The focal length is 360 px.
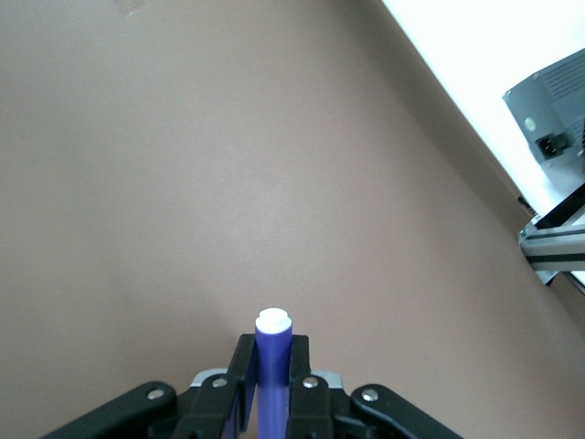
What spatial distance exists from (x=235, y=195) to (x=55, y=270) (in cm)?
19.6

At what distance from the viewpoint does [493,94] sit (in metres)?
0.47

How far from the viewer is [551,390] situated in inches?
16.32

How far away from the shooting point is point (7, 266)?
0.35 metres

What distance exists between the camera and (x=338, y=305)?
392mm

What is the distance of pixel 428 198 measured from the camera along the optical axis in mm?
426

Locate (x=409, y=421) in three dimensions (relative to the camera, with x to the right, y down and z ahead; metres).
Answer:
(0.031, 0.055, 0.097)

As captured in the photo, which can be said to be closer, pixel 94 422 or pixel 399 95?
pixel 94 422

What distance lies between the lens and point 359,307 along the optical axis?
1.295 feet

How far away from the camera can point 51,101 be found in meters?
0.38

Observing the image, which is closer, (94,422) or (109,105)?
(94,422)

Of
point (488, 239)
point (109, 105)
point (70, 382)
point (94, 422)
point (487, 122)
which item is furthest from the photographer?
point (487, 122)

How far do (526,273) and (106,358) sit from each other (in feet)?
1.59

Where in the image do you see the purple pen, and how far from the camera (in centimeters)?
[271,360], 14.7 centimeters

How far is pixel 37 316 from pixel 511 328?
1.695 feet

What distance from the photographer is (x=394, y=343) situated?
1.295ft

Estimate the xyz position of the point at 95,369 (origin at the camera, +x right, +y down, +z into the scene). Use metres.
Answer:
(-0.197, 0.144, 0.346)

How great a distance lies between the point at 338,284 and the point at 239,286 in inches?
4.31
